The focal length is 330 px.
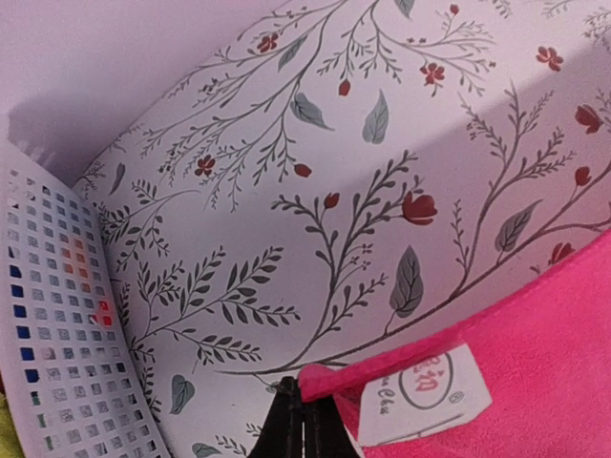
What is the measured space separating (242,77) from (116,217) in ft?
0.453

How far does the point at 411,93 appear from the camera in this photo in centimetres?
15.2

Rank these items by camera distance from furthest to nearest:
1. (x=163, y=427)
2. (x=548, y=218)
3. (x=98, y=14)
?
1. (x=163, y=427)
2. (x=98, y=14)
3. (x=548, y=218)

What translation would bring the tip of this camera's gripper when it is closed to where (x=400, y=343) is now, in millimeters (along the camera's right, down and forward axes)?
(44, 2, 41)

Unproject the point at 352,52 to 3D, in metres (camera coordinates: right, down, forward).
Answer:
(0.029, -0.099, 0.169)

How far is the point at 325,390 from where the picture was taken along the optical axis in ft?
0.265

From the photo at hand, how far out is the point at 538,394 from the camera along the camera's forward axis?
4.39 inches

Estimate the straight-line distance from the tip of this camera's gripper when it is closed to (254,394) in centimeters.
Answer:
7.8

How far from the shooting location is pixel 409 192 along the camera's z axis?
5.73 inches

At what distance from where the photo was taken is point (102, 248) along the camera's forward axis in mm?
209

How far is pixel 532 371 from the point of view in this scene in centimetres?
11.6

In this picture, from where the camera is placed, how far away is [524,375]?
11.7 centimetres

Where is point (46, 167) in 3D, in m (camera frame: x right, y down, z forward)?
(-0.222, -0.049, 0.219)

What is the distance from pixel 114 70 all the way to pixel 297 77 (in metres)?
0.130

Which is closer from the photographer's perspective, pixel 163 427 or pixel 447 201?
pixel 447 201

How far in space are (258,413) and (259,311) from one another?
0.188 feet

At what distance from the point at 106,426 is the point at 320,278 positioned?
141mm

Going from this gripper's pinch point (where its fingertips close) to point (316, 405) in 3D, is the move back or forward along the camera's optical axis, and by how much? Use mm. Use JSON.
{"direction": "back", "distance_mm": 20}

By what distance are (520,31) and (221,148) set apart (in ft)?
0.631

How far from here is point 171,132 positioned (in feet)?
0.693

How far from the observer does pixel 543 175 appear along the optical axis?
4.79 inches

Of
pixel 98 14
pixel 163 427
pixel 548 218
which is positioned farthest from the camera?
pixel 163 427

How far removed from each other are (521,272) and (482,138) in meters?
0.065

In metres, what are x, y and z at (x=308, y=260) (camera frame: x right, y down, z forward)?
(0.003, 0.017, 0.158)

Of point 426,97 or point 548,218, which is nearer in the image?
point 548,218

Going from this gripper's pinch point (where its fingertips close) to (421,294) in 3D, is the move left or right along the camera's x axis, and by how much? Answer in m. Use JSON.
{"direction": "right", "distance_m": 0.052}

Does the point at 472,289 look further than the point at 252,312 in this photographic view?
No
